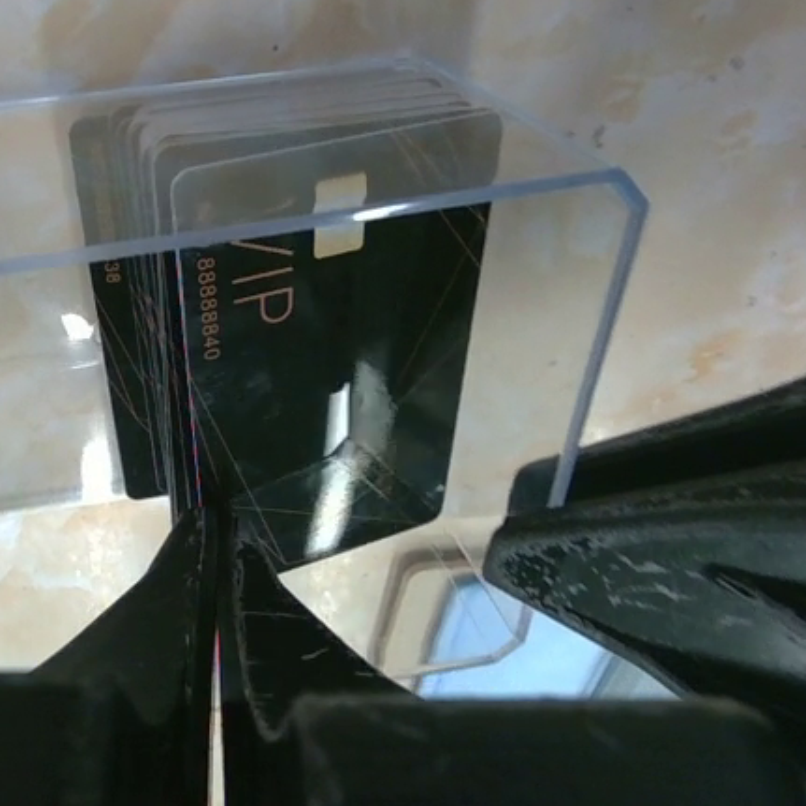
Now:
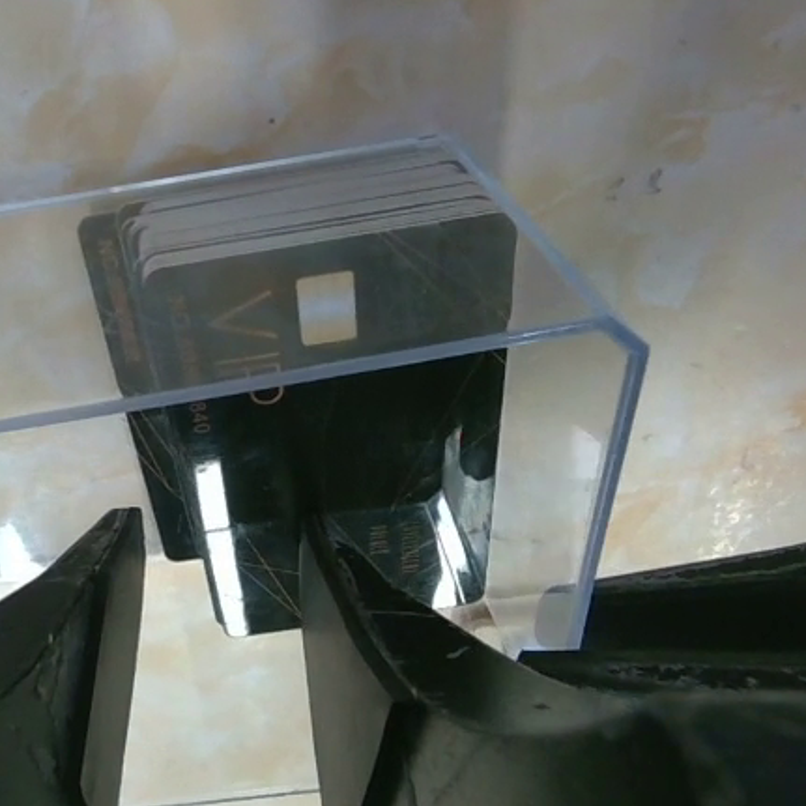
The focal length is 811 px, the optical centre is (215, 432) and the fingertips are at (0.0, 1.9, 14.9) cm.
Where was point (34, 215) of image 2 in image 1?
[34, 117]
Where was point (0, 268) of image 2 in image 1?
out of view
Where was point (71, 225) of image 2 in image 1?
[64, 130]
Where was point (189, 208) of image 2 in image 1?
[190, 108]
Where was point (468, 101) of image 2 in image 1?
[448, 45]
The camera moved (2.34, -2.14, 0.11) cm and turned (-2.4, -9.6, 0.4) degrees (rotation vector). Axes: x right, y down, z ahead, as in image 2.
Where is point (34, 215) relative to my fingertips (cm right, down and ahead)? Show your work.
Same point in image 1: (34, 117)
Lens distortion: small
Corrected for the turn = (34, 117) rotated by (2.4, 9.6, -0.4) degrees = (169, 86)
Parallax in x = 169 - 34 = 135 px
Pixels from centre = 169 - 215 = -46 px
Depth = (focal length × move right - pixels from centre × move ahead) / parallax = (811 × 2.34 - (-46) × 0.11) / 135 = (1897.74 - (-5.06)) / 135 = 1902.8 / 135 = 14.1 cm
Right of the camera = (x - centre x) × depth / focal length = (34 - 215) × 14.1 / 811 = -3.1 cm
Down from the camera = (y - centre y) × depth / focal length = (215 - 432) × 14.1 / 811 = -3.8 cm
Offset = (right, down, depth) - fingertips = (-3.1, -3.8, 14.1) - (0.0, 1.9, 14.9) = (-3.1, -5.7, -0.8) cm
Between the fingers? no
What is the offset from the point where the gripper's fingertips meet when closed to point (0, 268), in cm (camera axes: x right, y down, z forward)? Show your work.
Same point in image 1: out of view, so can't triangulate
Depth by eye ≈ 14.5 cm
Right of the camera = (x - centre x) × depth / focal length = (0 - 215) × 14.5 / 811 = -3.8 cm
Down from the camera = (y - centre y) × depth / focal length = (268 - 432) × 14.5 / 811 = -2.9 cm
Offset = (right, down, depth) - fingertips = (-3.8, -2.9, 14.5) - (0.0, 1.9, 14.9) = (-3.8, -4.8, -0.4) cm
Between the fingers? no
